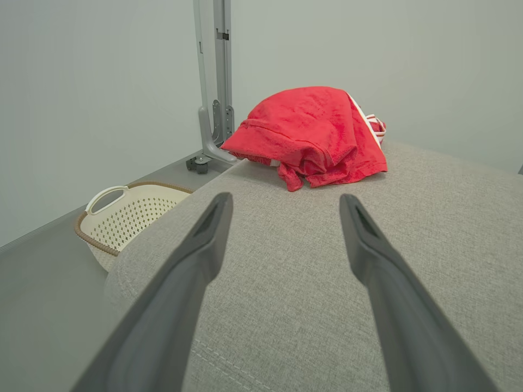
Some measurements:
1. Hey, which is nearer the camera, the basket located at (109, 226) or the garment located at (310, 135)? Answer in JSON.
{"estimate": "garment"}
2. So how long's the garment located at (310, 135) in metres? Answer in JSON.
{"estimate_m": 0.222}
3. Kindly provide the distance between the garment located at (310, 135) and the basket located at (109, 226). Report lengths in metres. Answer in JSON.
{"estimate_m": 0.578}
